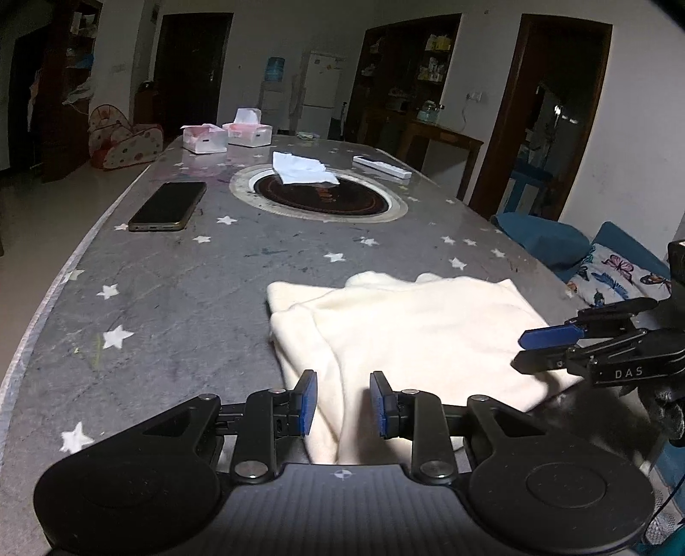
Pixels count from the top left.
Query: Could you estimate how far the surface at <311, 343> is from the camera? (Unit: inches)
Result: 7.7 inches from the camera.
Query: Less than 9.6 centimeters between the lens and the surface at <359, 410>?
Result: no
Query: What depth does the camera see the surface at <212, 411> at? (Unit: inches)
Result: 3.3 inches or so.
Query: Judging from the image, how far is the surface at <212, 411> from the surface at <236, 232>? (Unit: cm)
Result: 31.0 centimeters or so.
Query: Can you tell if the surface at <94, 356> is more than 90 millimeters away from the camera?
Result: yes
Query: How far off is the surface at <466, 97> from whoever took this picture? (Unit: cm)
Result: The surface at <466, 97> sits about 232.5 centimeters away.
